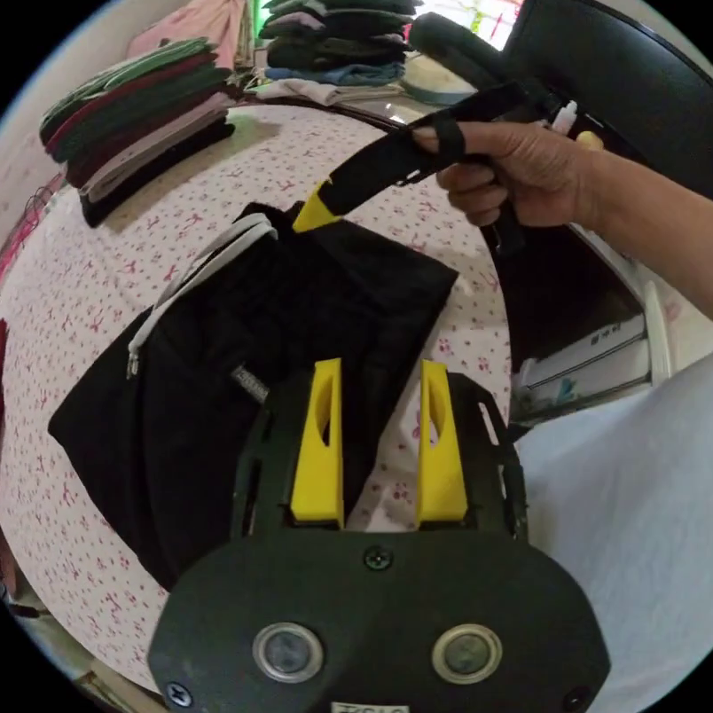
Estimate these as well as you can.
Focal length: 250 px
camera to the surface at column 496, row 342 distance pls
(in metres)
0.288

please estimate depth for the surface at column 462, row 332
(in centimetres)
28.9

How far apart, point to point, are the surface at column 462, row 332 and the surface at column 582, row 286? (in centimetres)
56.1

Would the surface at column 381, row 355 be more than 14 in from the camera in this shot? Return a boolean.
False

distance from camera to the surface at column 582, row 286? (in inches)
19.7

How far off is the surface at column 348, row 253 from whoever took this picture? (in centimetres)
29.3

